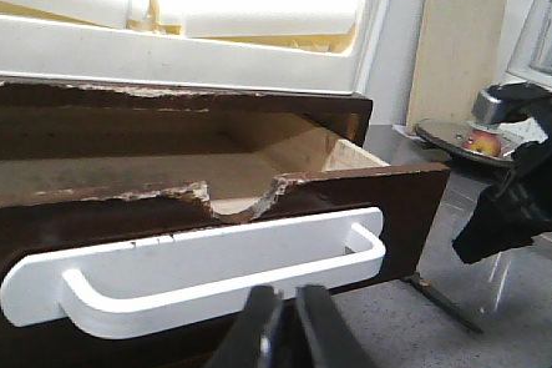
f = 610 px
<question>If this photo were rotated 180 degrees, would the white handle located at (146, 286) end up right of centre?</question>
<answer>Yes.</answer>
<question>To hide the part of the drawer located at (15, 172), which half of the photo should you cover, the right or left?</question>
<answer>Left.</answer>
